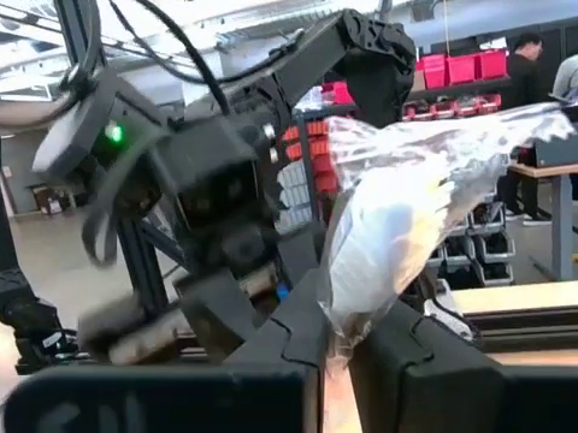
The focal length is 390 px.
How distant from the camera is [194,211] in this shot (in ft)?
0.676

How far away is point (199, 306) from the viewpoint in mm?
194

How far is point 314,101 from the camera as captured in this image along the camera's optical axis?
2427 millimetres

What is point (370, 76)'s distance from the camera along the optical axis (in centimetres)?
46.5

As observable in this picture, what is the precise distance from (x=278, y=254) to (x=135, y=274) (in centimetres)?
41.7

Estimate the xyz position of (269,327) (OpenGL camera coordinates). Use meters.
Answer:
(-0.004, -0.020, -0.070)

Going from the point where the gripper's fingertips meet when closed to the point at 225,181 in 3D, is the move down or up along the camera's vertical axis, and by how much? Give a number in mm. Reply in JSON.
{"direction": "up", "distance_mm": 37}

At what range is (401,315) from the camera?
7.5cm

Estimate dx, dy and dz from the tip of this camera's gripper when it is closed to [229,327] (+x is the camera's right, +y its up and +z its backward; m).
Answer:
(-0.040, -0.036, -0.081)

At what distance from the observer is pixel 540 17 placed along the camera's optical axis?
4.077 metres

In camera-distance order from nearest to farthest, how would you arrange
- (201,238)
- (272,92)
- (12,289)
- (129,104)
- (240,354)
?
(240,354), (201,238), (129,104), (272,92), (12,289)

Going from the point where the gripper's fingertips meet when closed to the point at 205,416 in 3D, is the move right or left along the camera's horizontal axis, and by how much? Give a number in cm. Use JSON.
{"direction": "left", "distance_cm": 1.9}

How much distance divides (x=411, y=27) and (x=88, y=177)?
4.997 meters

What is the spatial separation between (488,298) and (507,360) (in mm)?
153

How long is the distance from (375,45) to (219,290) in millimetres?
354

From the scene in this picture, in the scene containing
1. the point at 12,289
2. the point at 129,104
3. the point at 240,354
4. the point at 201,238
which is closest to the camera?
the point at 240,354

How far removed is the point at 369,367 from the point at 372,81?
0.443m

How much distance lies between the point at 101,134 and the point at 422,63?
1996 millimetres

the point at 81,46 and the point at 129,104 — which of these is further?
the point at 81,46

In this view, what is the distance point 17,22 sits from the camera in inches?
155.71

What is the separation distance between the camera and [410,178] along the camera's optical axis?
0.072 meters

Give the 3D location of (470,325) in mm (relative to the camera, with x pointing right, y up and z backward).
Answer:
(249, -150, -529)

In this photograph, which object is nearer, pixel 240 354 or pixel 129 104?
pixel 240 354

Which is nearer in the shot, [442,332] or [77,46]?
[442,332]

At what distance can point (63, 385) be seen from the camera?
3.5 centimetres

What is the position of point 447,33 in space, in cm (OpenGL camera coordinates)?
(179.7, 208.5, -438.2)

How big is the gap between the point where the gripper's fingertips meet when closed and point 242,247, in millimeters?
118
